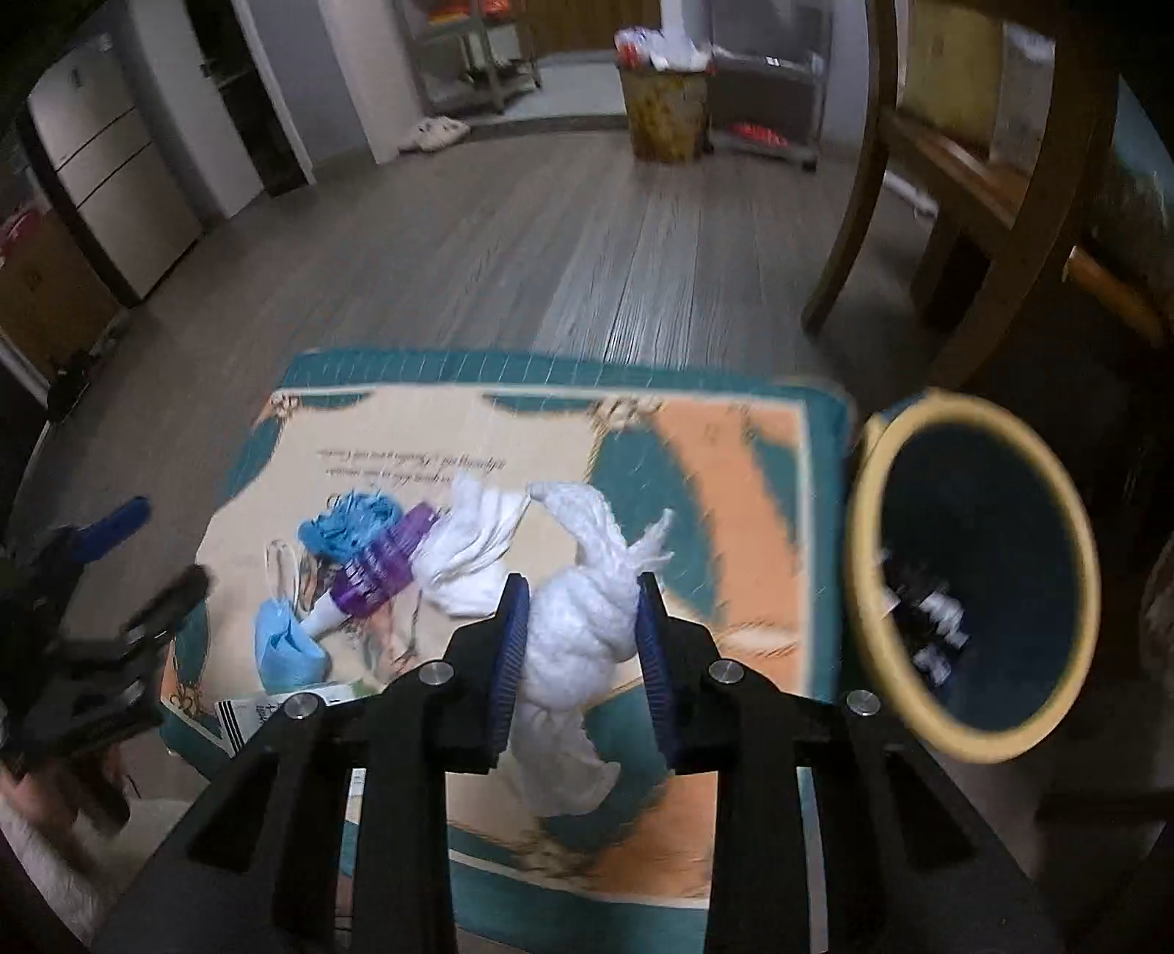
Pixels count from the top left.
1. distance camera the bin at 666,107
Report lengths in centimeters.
82.1 centimeters.
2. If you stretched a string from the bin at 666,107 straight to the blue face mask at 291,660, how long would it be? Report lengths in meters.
1.262 meters.
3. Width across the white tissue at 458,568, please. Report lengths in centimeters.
5.1 centimeters.
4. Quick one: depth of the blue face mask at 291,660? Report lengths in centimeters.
22.1 centimeters.
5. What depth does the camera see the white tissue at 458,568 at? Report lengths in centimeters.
26.2 centimeters.
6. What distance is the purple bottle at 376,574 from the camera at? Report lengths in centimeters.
25.5 centimeters.
